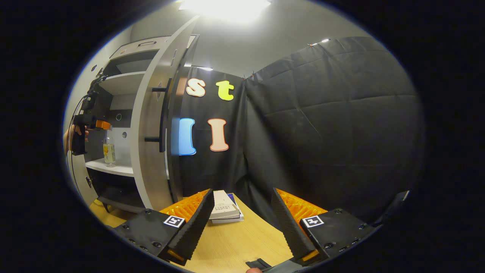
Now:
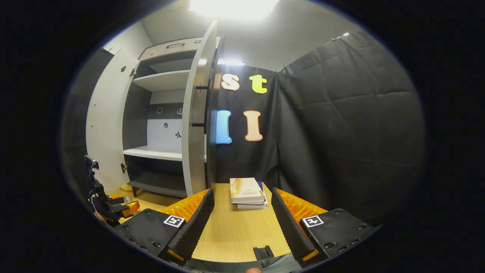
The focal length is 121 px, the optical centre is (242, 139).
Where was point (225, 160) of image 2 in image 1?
[189, 172]
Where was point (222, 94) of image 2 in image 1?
[186, 101]
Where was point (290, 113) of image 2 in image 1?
[257, 121]
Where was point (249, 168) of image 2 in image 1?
[216, 179]
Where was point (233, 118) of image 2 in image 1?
[197, 127]
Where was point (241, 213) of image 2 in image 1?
[218, 228]
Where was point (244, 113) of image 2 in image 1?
[209, 121]
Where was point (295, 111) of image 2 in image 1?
[262, 118]
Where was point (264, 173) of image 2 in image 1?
[233, 184]
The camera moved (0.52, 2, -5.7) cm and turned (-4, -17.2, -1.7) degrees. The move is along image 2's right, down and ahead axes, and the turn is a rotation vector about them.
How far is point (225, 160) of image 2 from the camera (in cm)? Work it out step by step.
Match in image 1: (189, 172)
Lens distortion: too large to triangulate
Estimated depth ≈ 97.4 cm
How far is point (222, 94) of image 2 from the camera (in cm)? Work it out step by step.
Match in image 1: (186, 101)
Lens distortion: too large to triangulate
Estimated depth ≈ 101.0 cm
